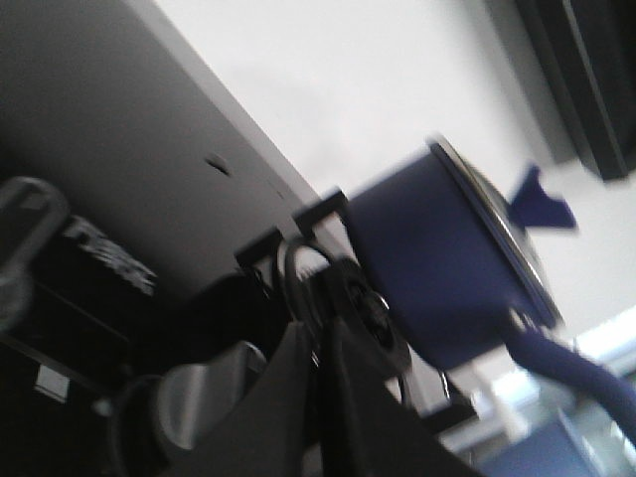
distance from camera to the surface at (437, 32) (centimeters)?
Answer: 54.8
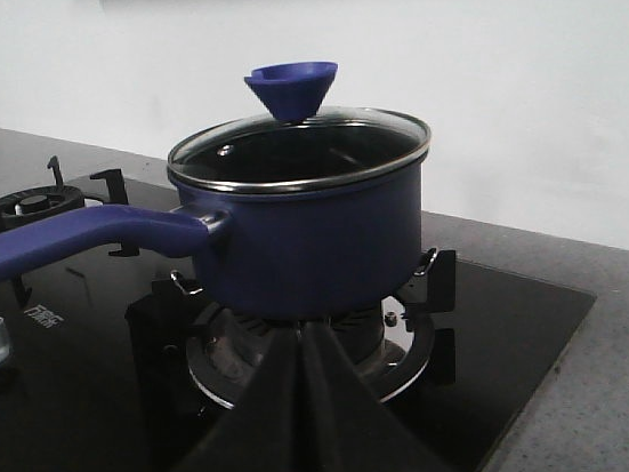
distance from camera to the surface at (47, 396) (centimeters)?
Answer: 39.0
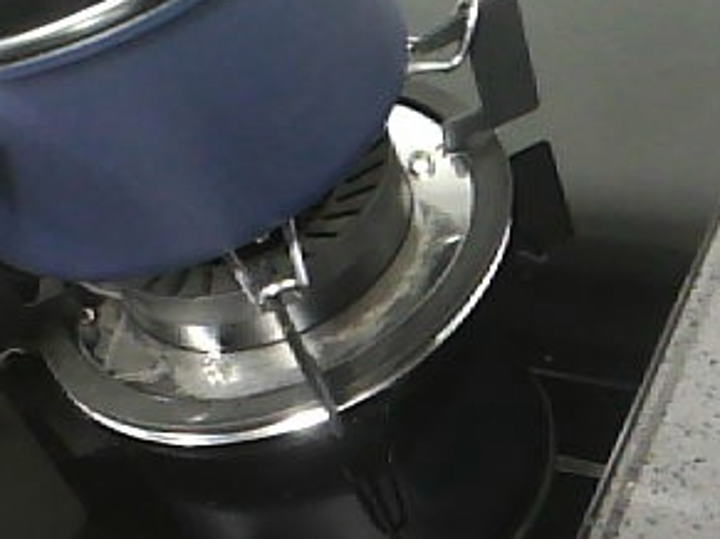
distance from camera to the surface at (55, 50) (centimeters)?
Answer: 29.2
